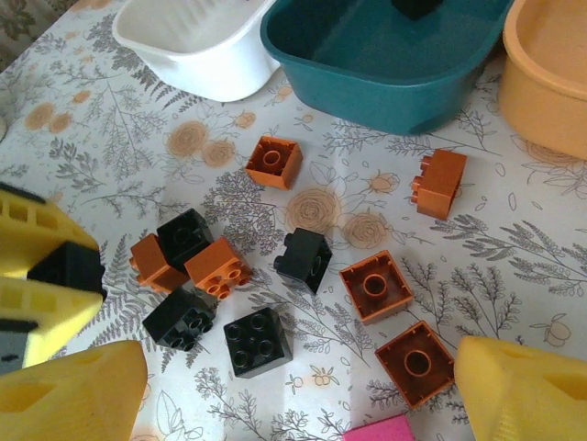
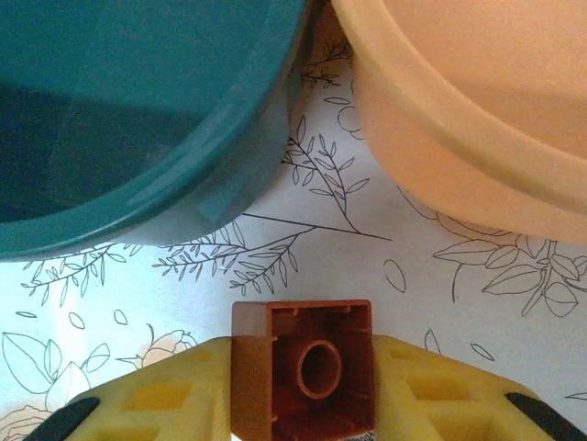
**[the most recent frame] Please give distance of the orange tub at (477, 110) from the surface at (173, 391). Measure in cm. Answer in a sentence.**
It's about 7.3 cm.

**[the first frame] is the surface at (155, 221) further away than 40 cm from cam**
No.

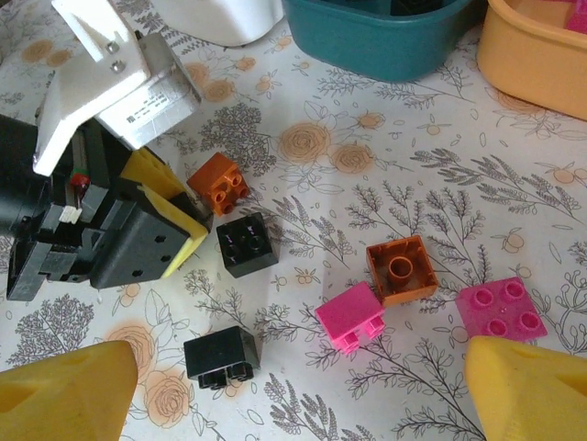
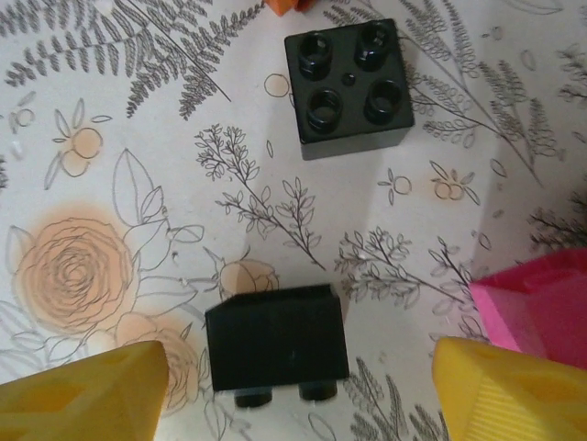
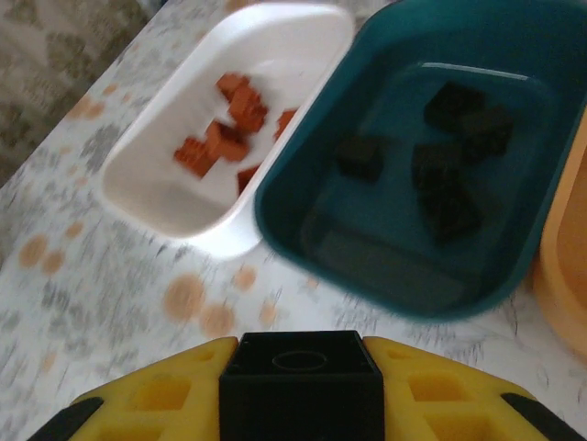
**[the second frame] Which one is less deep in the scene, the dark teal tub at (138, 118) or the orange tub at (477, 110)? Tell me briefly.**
The orange tub, I think.

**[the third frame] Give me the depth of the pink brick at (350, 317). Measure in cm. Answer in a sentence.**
Its depth is about 18.3 cm.

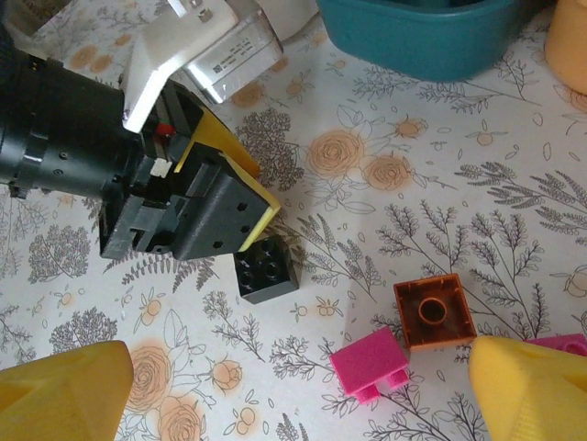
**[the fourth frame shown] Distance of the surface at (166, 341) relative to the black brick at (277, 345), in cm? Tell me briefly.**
Roughly 5.0 cm.

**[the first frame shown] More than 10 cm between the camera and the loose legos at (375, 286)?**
Yes.

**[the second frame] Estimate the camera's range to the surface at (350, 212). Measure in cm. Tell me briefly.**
Depth: 11.6 cm.

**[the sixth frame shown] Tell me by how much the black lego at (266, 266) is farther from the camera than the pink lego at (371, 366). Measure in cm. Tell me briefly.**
Something like 4.7 cm.

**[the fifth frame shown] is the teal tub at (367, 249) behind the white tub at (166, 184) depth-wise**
No.

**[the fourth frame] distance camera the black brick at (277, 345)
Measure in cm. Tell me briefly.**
Looks like 8.0 cm.

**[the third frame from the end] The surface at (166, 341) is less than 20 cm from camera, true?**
Yes.

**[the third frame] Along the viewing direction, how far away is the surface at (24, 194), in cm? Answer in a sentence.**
It's roughly 15.7 cm from the lens.

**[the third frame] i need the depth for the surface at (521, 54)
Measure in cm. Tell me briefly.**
22.9 cm or so.

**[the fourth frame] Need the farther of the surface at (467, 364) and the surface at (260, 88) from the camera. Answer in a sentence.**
My answer is the surface at (260, 88).

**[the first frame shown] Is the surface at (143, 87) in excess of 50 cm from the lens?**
No.

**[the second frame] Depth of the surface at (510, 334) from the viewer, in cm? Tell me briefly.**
Depth: 10.4 cm.

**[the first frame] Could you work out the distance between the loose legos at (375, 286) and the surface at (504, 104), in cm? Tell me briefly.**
roughly 14.8 cm

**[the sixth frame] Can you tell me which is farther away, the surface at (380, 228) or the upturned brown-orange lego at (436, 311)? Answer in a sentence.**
The more distant is the surface at (380, 228).

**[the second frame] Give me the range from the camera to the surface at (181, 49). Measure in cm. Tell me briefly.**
Depth: 13.2 cm.

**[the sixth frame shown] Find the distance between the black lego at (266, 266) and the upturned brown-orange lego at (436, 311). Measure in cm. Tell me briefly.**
roughly 9.3 cm

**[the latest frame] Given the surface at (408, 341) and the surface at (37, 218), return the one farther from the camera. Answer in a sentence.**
The surface at (37, 218), it's more distant.

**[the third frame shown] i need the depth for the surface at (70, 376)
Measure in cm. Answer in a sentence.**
The depth is 7.0 cm.

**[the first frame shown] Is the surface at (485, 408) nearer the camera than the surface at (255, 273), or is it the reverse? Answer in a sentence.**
I'd say the surface at (485, 408).

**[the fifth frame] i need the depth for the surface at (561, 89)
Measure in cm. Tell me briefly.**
About 26.0 cm.

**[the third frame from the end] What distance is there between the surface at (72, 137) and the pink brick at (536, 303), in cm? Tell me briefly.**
Somewhere around 14.4 cm.

